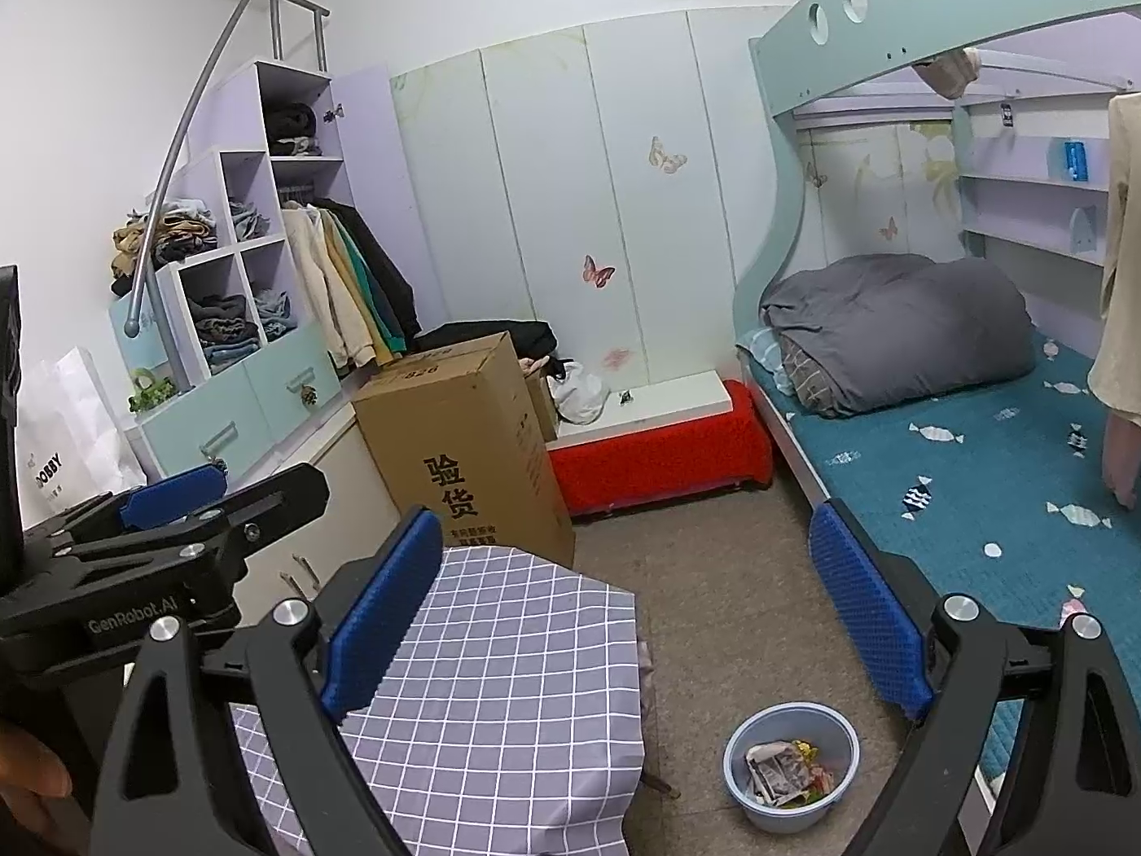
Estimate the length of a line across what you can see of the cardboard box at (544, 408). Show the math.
Physical span ≈ 23.9 cm
Opposite edges: (534, 375), (554, 439)
Span in pixels = √((554 - 534)² + (439 - 375)²) = 67 px
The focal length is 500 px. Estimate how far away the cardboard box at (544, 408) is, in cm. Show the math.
Distance from the camera = focal length · physical span / span in pixels = 500 · 23.9 / 67 = 178.4 cm
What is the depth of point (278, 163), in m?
1.240
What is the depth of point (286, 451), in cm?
110.5
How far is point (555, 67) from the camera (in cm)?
161.7
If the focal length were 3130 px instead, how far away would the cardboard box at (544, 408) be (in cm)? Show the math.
Distance from the camera = focal length · physical span / span in pixels = 3130 · 23.9 / 67 = 1116.5 cm
